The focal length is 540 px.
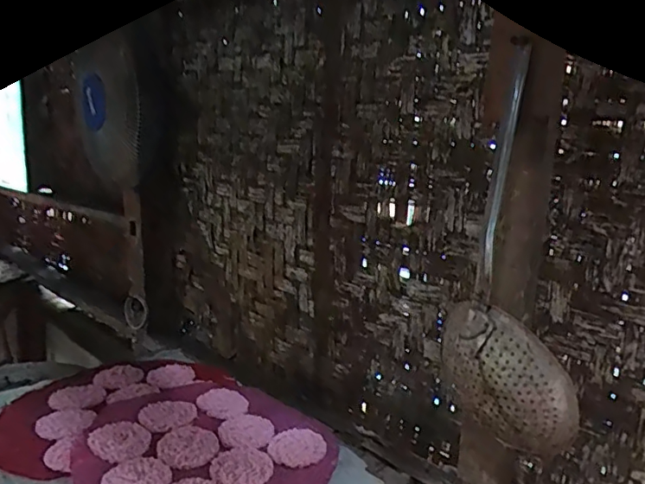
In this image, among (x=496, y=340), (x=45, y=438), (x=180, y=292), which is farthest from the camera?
(x=180, y=292)

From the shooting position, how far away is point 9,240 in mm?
2053

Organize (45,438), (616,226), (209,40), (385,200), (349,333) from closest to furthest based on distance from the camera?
(616,226) < (45,438) < (385,200) < (349,333) < (209,40)

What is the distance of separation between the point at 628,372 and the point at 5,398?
89.6 cm

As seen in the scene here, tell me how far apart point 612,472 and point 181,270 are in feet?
3.40

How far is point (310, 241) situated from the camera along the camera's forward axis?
1030 mm

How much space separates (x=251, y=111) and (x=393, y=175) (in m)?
0.38

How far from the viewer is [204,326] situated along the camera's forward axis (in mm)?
1374

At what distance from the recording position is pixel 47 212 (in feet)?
6.31

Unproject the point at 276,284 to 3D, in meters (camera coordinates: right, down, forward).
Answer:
(-0.095, 0.088, 1.110)

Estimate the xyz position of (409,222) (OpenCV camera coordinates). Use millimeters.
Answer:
(139, -31, 860)

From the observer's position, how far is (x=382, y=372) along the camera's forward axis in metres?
0.97

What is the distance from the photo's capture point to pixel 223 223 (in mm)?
1220

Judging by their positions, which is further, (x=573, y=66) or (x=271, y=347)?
(x=271, y=347)

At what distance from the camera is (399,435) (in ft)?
3.15

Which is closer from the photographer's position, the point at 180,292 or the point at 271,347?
the point at 271,347

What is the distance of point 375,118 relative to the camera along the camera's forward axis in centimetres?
88.8

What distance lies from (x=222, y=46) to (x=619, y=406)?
3.148ft

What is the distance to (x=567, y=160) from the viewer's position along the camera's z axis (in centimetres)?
70.4

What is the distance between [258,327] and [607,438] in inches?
27.69

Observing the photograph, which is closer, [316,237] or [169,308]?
[316,237]

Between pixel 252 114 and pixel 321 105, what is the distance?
0.621 feet

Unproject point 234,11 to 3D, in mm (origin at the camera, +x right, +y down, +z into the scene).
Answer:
(-178, -467, 1092)
